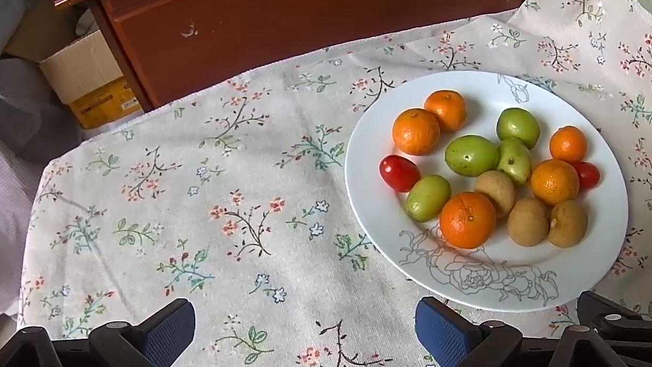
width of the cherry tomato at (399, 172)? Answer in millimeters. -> about 25 mm
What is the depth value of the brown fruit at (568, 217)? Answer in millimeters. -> about 193 mm
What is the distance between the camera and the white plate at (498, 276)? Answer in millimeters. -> about 201 mm
